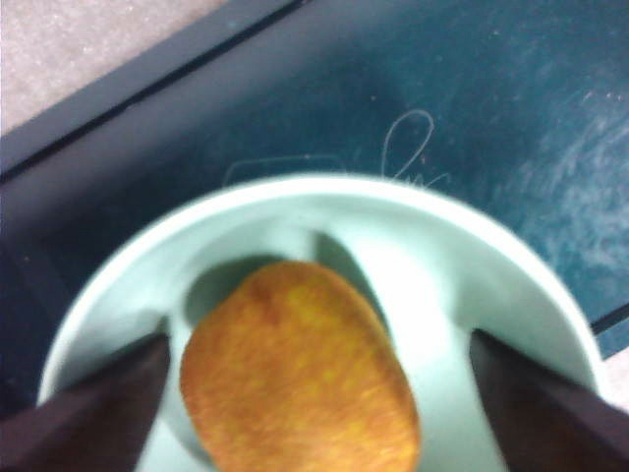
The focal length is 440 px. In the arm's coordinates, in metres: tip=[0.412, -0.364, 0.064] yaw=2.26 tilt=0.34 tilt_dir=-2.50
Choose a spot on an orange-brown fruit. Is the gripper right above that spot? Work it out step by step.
Orange-brown fruit: at (295, 369)
Going straight down, the gripper lands at: (325, 343)
Gap right in the picture: about -0.007 m
Gap up in the picture: about -0.002 m
Picture right, in the arm's axes = (cos(yaw), sin(yaw)) = (cos(2.26), sin(2.26)) = (-0.636, 0.772)
Picture up, in the arm's axes = (-sin(yaw), cos(yaw)) = (-0.772, -0.636)
Move = gap right * picture right + gap up * picture up = -0.007 * (-0.636, 0.772) + (-0.002) * (-0.772, -0.636) = (0.006, -0.004) m
Goal = tip + move = (0.412, -0.364) + (0.006, -0.004) = (0.418, -0.368) m
Distance to move = sqrt(0.006^2 + (-0.004)^2) = 0.007 m
Lined up (within 0.02 m)? 0.007 < 0.02, so yes
